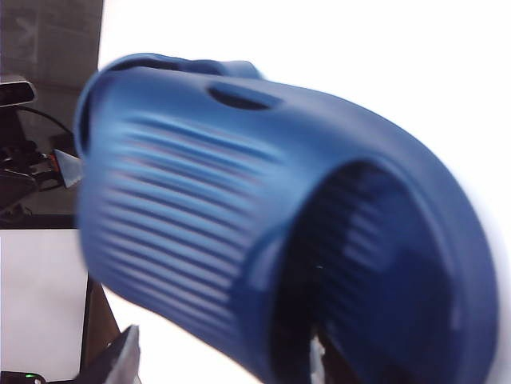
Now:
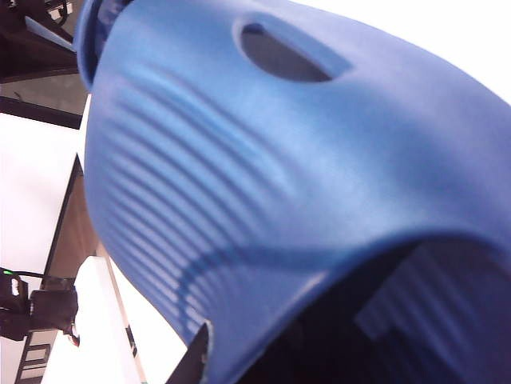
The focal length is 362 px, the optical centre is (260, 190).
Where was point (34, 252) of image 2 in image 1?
[66, 359]
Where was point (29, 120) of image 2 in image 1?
[40, 230]
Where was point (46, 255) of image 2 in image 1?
[78, 359]
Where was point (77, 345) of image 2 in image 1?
out of view
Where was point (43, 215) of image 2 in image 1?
[68, 319]
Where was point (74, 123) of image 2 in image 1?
hidden
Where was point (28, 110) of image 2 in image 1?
[38, 221]
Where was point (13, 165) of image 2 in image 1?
[32, 276]
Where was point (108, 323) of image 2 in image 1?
out of view
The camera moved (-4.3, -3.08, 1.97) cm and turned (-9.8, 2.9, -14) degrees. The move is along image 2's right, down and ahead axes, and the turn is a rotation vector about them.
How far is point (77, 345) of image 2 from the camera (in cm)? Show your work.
Match in image 1: out of view, so can't triangulate
Estimated depth: about 55.6 cm
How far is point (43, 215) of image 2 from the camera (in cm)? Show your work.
Match in image 1: (68, 319)
Lens distortion: small
Corrected for the turn = (68, 319) rotated by (9.8, -2.9, 14) degrees = (33, 205)
Shift in x = 33 - 43 = -10 px
Pixels from centre = 33 - 260 = -227 px
Depth = (focal length * move right - pixels from centre * move ahead) / shift = (362 * (-4.3) - (-227) * 1.97) / (-10) = (-1556.6 - (-447.19)) / (-10) = -1109.41 / (-10) = 110.9 cm
